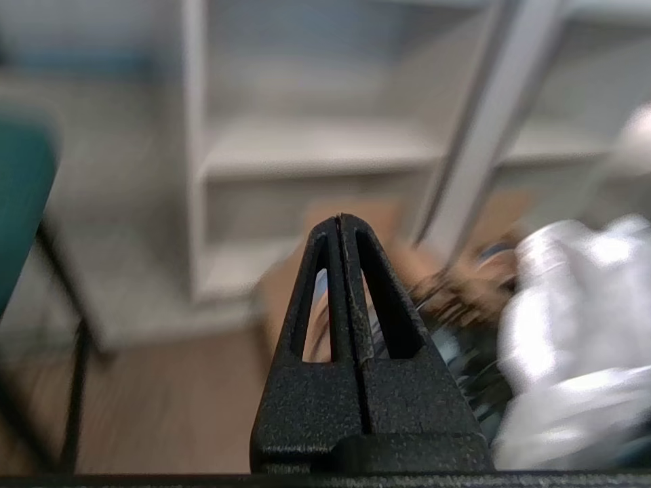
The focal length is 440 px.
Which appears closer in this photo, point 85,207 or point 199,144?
point 199,144

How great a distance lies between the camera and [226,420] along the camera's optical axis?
0.930 m

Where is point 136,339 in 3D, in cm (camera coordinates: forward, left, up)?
(104.3, 46.0, -23.3)

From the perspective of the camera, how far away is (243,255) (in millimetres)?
1155

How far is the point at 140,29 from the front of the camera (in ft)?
7.265

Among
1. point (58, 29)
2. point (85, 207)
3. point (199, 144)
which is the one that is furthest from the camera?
point (58, 29)

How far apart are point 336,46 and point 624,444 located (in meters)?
0.998

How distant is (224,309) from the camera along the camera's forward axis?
1.159 meters

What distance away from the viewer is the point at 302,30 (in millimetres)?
1066

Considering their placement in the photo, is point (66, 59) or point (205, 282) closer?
point (205, 282)

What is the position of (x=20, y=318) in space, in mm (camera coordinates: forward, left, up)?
(1027, 741, -180)

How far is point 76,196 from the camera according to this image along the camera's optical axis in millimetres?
1416

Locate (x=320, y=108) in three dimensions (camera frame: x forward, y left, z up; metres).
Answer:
(1.122, 0.015, 0.346)

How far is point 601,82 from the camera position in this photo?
1255mm

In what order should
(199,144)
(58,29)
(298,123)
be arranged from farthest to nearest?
1. (58,29)
2. (298,123)
3. (199,144)

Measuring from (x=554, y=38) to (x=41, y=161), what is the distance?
829 mm

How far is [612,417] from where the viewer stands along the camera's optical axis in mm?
557

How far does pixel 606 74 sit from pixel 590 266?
2.805 ft

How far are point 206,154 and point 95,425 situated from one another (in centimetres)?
59.6

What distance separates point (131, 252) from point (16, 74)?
4.730ft

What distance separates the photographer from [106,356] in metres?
0.993

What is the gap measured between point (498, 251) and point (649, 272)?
0.636 m
